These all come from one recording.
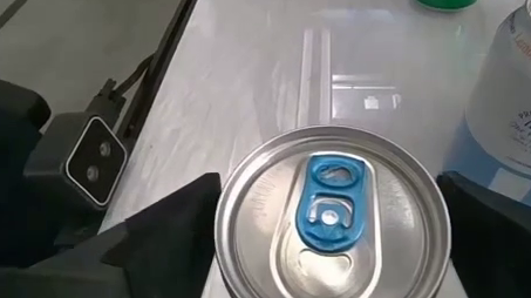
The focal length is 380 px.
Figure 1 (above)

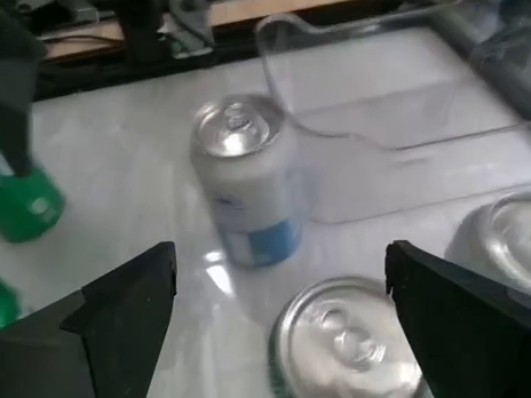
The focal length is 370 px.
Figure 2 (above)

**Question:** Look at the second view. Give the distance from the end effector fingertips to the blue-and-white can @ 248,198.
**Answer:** 11.2 centimetres

